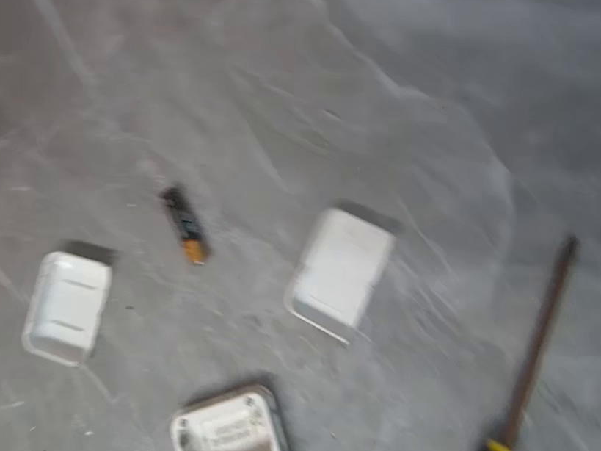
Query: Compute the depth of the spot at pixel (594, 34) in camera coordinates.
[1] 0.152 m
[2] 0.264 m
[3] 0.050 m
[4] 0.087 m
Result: 2
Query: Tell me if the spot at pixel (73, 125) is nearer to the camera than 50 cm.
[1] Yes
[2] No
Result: 1
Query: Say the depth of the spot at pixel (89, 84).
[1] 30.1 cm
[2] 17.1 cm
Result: 1
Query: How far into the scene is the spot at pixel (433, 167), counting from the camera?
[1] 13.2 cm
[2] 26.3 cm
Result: 2
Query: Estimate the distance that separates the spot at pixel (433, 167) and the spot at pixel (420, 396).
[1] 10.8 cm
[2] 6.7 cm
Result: 1
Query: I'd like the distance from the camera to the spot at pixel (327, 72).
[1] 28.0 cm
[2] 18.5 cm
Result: 1
